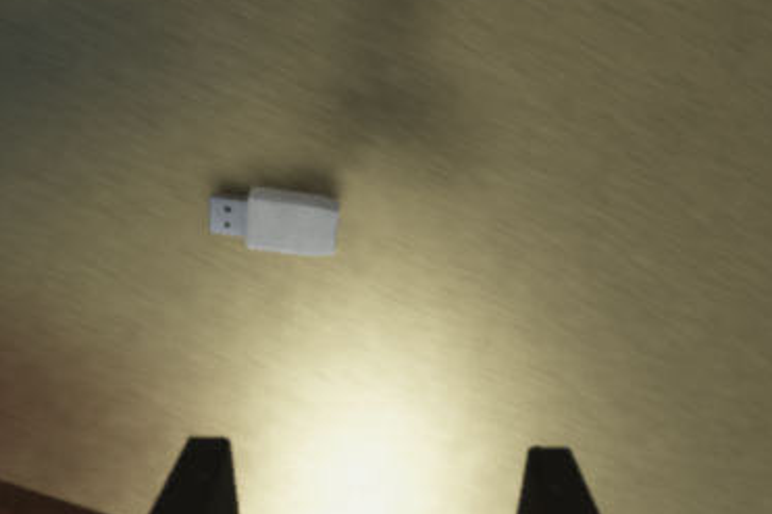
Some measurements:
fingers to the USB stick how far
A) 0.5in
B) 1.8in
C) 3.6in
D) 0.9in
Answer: C)
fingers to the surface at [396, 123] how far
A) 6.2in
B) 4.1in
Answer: B)
